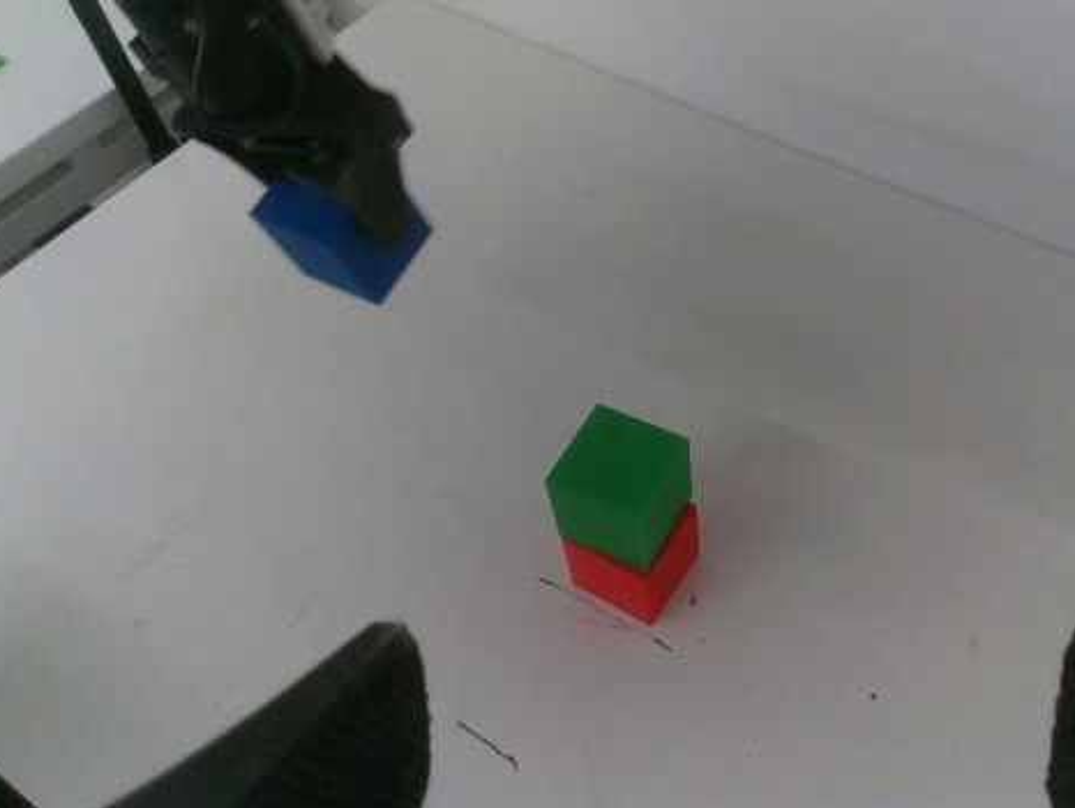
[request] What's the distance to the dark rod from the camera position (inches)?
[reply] 32.2 inches
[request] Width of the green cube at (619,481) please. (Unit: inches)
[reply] 2.5 inches
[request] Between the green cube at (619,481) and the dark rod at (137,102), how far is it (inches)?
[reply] 23.4 inches
